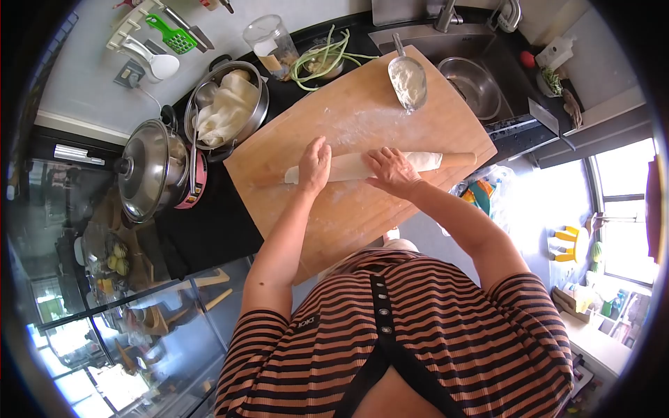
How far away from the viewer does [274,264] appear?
1.051 ft

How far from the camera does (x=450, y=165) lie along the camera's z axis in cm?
45.6

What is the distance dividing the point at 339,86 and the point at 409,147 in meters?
0.242

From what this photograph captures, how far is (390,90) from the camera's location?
46.5cm

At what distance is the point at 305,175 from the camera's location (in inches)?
15.97

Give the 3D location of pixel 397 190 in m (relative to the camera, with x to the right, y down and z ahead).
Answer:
(0.120, -0.038, 0.403)

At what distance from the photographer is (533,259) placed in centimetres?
104.9

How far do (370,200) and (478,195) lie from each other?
0.321 m

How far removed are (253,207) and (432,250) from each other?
1.063 m

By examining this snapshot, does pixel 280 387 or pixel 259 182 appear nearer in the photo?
pixel 280 387

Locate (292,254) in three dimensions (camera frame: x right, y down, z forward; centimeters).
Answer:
(-7.1, 7.4, 35.0)

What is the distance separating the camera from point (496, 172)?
18.83 inches

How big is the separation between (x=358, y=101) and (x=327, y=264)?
0.407m

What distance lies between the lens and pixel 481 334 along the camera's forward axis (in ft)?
0.475

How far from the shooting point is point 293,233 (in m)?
0.361

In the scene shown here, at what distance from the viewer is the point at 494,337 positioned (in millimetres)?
134

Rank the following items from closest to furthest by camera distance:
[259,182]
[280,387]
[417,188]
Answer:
[280,387] → [417,188] → [259,182]

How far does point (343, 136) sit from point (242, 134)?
0.860ft

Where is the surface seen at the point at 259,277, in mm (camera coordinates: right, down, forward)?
(-116, 103, 306)

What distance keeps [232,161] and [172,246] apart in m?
0.370

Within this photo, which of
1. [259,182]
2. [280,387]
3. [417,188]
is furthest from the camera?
[259,182]
